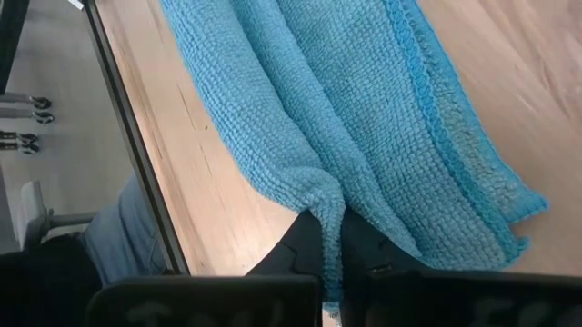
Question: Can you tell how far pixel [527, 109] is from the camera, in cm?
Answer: 9.7 cm

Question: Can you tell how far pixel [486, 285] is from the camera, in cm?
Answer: 3.5 cm

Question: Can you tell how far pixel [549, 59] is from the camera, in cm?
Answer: 9.3 cm

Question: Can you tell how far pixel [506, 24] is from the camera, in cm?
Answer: 9.8 cm

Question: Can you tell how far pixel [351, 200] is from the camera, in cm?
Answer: 10.4 cm

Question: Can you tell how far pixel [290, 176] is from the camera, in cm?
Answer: 9.7 cm

